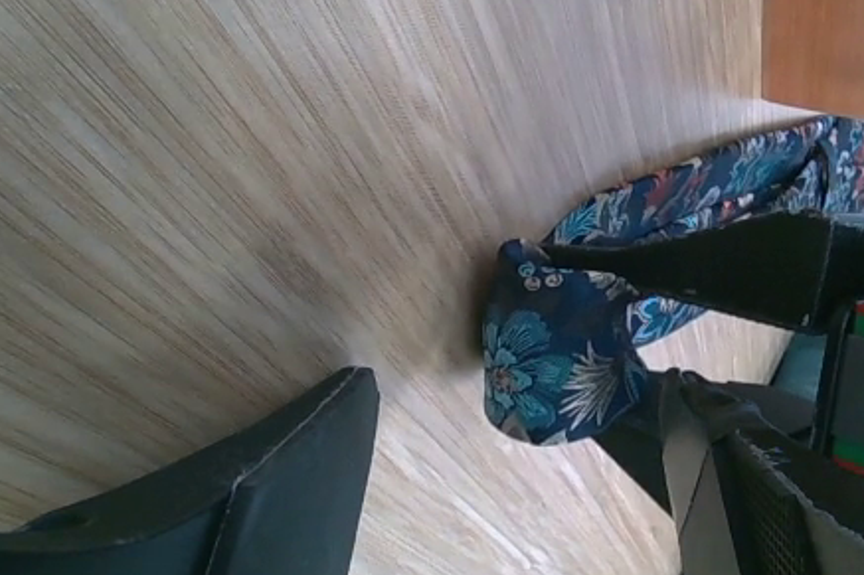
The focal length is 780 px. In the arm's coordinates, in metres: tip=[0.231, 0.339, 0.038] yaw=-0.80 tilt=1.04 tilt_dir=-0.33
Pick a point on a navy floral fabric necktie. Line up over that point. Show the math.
Navy floral fabric necktie: at (564, 328)
Spot straight below the gripper: (407, 342)
Offset right in the picture ≈ 0.017 m
Offset up in the picture ≈ 0.004 m
Picture right, in the arm's axes = (cos(yaw), sin(yaw)) = (cos(-0.80), sin(-0.80)) = (0.697, -0.717)
Picture up, in the arm's axes = (-sin(yaw), cos(yaw)) = (0.717, 0.697)
Move = offset right · picture right + offset up · picture up = 0.017 · (0.697, -0.717) + 0.004 · (0.717, 0.697) = (0.015, -0.009) m
New position = tip + move = (0.231, 0.339) + (0.015, -0.009) = (0.246, 0.330) m
Length of the move = √(0.015² + (-0.009)²) = 0.017 m
Lined up before moving (within 0.02 m)? 0.017 < 0.02, so yes
